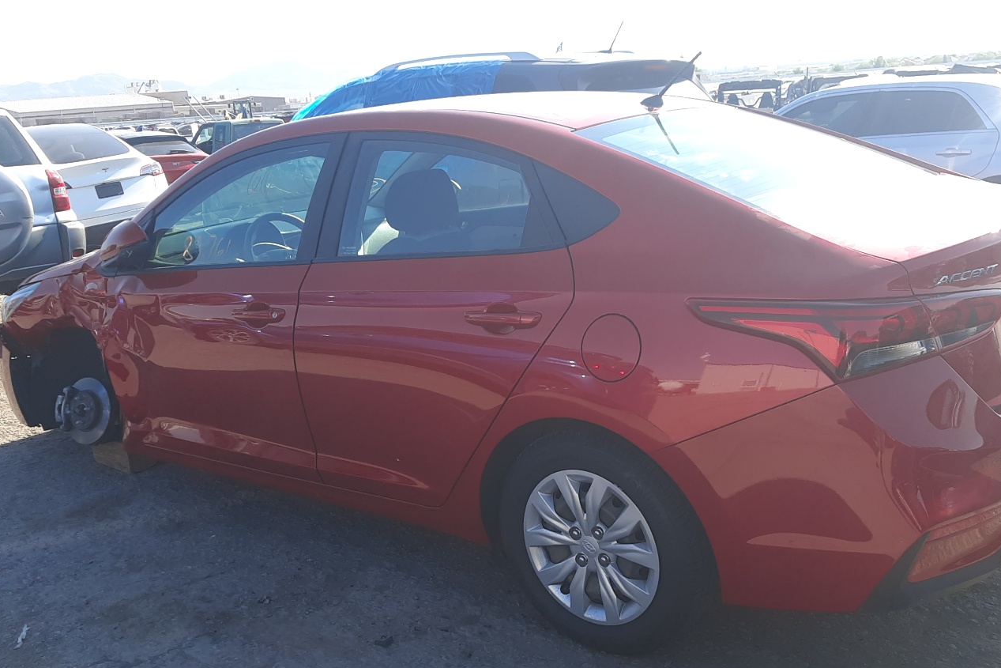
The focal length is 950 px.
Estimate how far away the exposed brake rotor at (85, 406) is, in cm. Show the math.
Opposite edges: (85, 377), (85, 444)
Real size: about 28.4 cm
Apparent size = 444 - 377 = 67 px
Depth = focal length * real size / apparent size = 950 * 28.4 / 67 = 402.7 cm
